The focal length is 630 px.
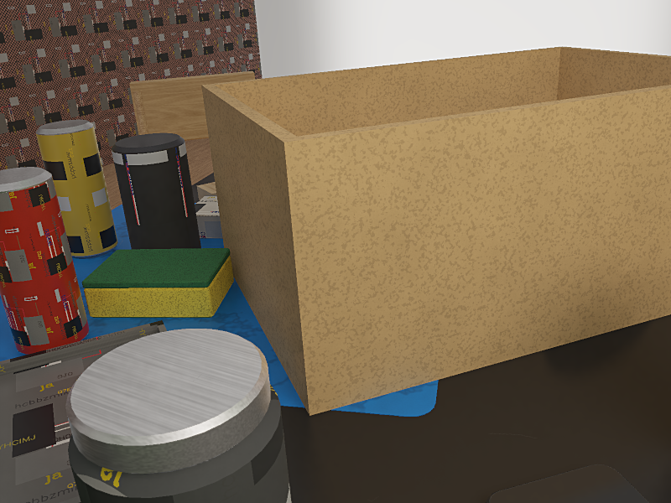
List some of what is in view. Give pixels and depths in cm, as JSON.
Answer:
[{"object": "sponge", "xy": [159, 283], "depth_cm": 49.9}, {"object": "can", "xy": [156, 191], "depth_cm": 56.4}]

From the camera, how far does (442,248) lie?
37.6cm

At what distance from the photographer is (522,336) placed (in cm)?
42.4

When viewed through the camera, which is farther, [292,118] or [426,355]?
[292,118]

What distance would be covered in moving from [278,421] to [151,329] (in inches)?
10.94

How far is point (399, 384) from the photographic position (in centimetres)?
40.1

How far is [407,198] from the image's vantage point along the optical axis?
35.5cm

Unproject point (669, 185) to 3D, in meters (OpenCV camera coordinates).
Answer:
(0.226, -0.045, 0.424)

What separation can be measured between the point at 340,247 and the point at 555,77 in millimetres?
424

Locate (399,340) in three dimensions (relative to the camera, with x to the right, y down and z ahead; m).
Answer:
(0.040, 0.055, 0.389)

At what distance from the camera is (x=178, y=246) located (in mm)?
590

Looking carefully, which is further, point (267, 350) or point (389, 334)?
point (267, 350)

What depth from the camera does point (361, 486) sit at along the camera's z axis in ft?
1.075

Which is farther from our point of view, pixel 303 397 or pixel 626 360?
pixel 626 360

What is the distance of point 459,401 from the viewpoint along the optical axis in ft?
1.275

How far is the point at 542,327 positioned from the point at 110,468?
1.026 ft

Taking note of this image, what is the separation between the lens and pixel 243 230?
482 mm

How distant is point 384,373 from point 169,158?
29.3 centimetres
